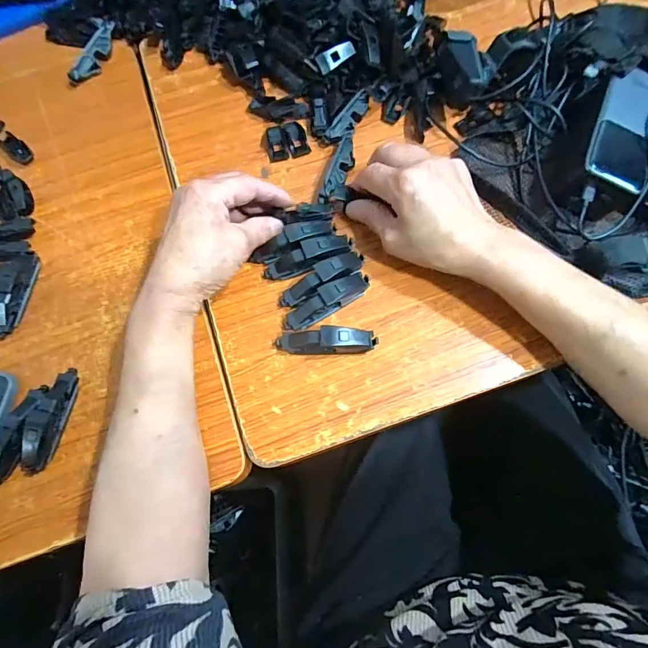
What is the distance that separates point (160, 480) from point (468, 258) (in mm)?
267

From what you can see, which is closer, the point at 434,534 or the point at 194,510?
the point at 194,510

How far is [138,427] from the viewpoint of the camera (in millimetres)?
279

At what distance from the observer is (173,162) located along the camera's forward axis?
1.392 feet

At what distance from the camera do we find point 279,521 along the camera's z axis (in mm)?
584

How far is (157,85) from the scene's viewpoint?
462 millimetres

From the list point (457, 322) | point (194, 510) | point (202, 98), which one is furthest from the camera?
point (202, 98)

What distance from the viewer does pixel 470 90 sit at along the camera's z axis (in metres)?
0.383

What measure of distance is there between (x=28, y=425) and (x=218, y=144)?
0.306m

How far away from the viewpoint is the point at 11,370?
0.354 m

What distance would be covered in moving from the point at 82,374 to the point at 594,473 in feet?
1.602

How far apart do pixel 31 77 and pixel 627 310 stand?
63.7cm

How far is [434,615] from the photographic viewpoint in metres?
0.298

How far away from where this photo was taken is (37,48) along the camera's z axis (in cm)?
49.1

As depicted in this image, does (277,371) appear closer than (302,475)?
Yes

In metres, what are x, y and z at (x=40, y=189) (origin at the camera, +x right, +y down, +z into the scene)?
(-0.286, -0.136, 0.422)

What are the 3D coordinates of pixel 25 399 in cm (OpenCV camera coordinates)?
(-24.0, 6.0, 33.5)

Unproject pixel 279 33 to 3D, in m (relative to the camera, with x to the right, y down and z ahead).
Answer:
(-0.045, -0.293, 0.421)

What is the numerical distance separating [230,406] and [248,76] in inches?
13.29

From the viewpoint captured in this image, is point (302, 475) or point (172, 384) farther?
point (302, 475)

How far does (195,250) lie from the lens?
1.013ft

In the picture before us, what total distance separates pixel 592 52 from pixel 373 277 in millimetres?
278

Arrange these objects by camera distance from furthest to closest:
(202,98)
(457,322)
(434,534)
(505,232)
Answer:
1. (202,98)
2. (434,534)
3. (457,322)
4. (505,232)
